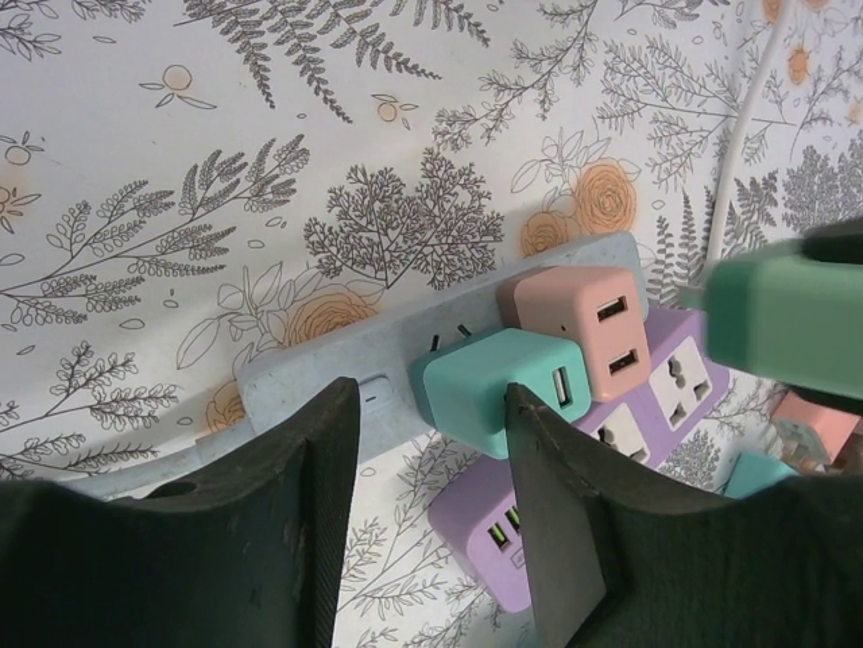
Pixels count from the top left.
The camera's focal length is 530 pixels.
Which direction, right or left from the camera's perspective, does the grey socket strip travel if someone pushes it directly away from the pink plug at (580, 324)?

Left.

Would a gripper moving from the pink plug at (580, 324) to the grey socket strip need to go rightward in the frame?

No.

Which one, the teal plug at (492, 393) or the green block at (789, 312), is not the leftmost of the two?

The green block.

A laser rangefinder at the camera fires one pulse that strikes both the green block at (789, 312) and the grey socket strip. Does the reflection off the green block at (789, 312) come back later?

No.

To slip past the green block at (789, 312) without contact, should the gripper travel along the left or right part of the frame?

Left.

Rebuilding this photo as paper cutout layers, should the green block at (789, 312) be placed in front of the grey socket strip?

Yes.

